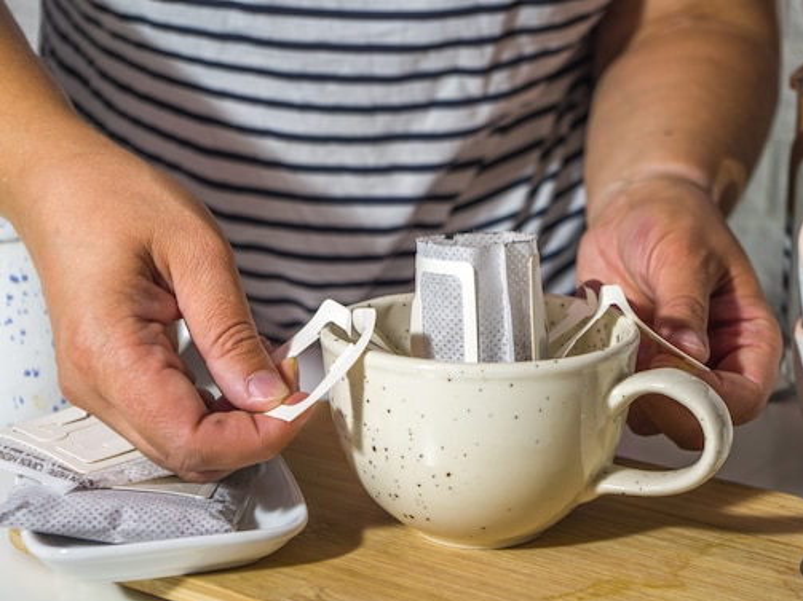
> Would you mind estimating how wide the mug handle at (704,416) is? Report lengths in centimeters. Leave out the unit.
4.4
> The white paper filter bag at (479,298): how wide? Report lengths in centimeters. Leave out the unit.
5.3
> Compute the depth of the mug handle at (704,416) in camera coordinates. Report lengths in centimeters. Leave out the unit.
62.5
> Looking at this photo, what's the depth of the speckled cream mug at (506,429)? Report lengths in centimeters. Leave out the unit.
60.7
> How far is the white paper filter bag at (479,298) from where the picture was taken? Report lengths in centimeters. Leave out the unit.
64.5
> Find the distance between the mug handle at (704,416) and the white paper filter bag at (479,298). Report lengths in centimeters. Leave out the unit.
8.8
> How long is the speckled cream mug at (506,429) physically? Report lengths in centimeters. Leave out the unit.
13.0
